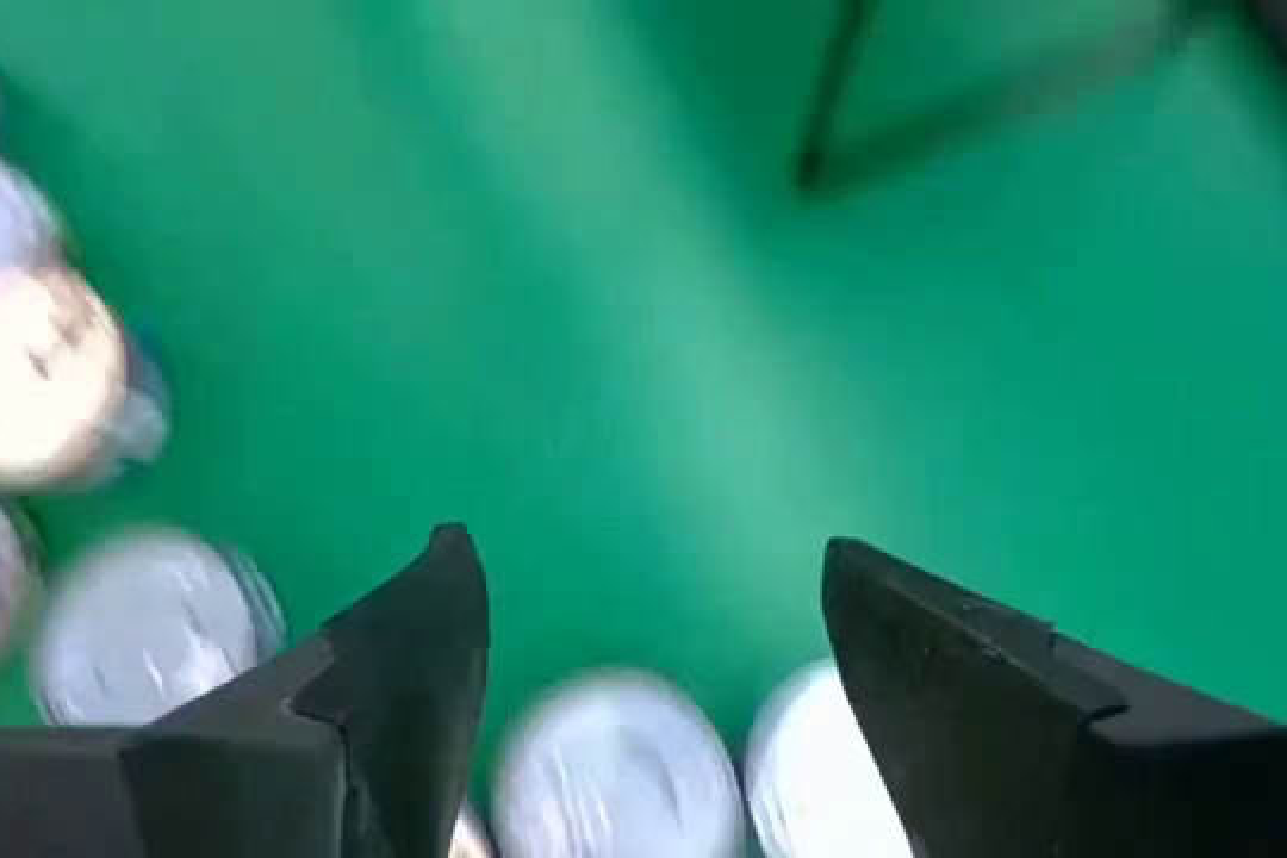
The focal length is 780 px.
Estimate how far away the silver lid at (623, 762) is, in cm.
26.9
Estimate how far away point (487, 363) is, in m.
0.33
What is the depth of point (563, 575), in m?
0.31
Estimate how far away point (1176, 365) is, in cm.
31.9
